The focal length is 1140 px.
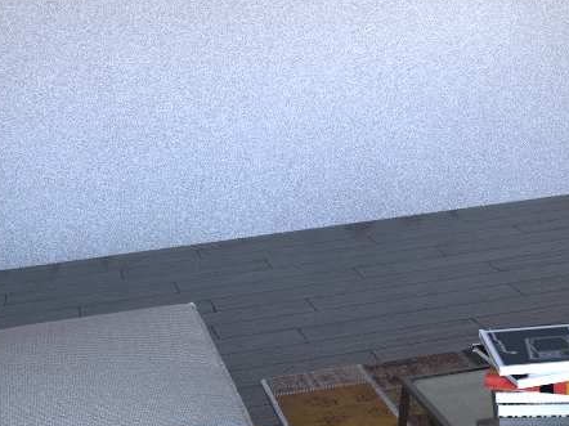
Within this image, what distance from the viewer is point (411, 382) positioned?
83.9 inches

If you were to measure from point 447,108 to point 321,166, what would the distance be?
62 centimetres

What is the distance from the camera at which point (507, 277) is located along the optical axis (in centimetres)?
413

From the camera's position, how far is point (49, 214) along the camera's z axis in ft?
15.8

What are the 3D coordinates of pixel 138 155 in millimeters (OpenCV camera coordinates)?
(-624, -247, 4852)

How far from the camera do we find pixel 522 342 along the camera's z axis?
6.65 feet

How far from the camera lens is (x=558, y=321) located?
11.9 ft

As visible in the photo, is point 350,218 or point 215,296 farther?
point 350,218

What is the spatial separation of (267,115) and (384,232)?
710 millimetres

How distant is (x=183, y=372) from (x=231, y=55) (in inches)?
104

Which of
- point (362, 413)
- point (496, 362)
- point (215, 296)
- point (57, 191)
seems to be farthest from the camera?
point (57, 191)

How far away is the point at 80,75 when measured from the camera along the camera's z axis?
473cm

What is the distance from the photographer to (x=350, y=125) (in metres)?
5.02

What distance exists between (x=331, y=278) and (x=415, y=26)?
52.0 inches

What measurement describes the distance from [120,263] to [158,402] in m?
2.58

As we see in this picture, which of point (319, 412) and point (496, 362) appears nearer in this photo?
point (496, 362)

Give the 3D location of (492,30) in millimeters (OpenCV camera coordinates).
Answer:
(904, -797, 5074)

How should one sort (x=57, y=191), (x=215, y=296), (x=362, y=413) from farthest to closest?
(x=57, y=191)
(x=215, y=296)
(x=362, y=413)

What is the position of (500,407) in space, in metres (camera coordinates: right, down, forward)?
(0.37, 0.33, 1.96)

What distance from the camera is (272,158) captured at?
4.98 metres

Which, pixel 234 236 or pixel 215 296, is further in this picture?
pixel 234 236

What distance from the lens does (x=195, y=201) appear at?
16.2ft

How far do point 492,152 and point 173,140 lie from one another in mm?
1440
